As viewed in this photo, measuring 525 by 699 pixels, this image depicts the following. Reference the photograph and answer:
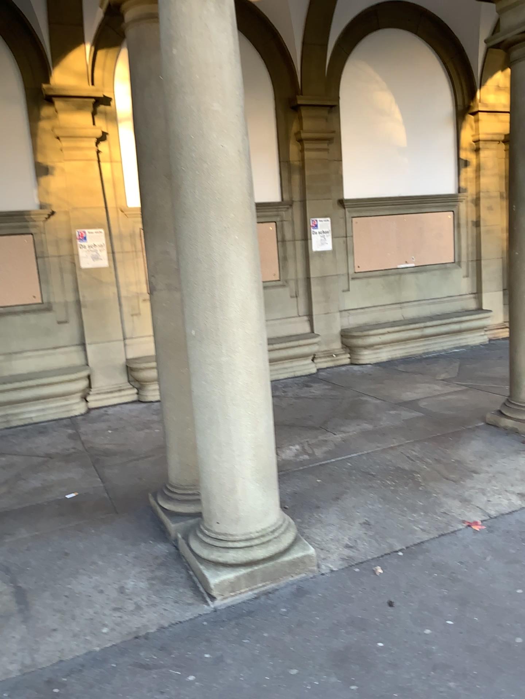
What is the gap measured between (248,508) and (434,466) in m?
1.78

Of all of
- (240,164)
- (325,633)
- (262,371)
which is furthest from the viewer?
(262,371)

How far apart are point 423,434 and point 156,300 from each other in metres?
2.59

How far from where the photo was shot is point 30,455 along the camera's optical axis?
15.8ft

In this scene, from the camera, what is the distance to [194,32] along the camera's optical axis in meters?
2.56

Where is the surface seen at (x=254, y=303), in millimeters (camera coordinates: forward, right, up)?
(2822, -34, 189)

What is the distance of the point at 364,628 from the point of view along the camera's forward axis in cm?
250

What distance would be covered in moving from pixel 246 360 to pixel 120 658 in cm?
139

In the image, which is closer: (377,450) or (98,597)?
(98,597)

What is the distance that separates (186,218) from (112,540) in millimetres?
1964

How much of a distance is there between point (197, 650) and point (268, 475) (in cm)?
87

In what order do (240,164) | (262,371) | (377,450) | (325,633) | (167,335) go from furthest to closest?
(377,450) > (167,335) > (262,371) > (240,164) > (325,633)

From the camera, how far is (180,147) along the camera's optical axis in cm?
263

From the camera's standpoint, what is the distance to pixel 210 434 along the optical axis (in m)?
2.84

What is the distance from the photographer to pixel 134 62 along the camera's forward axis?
3.21 metres

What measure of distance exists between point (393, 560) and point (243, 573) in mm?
795

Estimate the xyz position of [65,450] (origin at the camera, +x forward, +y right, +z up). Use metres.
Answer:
(4.95, -1.67, -0.93)

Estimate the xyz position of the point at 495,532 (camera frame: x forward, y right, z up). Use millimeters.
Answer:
(3174, 1279, -1045)

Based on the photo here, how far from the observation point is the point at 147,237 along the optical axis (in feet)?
11.0

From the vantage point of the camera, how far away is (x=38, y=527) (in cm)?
367

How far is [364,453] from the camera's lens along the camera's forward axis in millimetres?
4508

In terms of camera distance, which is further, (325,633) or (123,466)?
(123,466)
